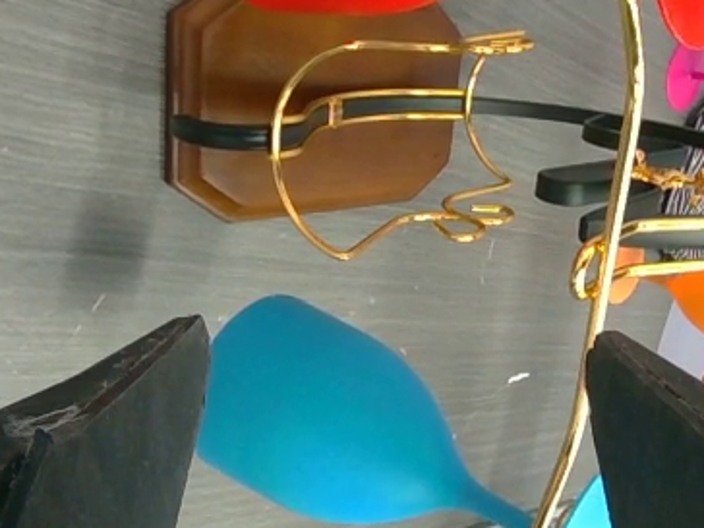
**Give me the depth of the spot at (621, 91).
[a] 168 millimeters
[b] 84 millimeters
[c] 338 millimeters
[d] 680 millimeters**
[d] 680 millimeters

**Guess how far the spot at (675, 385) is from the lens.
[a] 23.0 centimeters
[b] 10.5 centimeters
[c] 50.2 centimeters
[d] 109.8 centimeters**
[b] 10.5 centimeters

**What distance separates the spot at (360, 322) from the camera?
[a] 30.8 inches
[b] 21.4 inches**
[b] 21.4 inches

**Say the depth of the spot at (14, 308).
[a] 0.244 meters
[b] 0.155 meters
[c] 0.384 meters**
[c] 0.384 meters

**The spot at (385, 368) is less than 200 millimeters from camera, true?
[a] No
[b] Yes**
[a] No

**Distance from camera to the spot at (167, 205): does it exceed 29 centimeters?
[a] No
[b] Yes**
[b] Yes

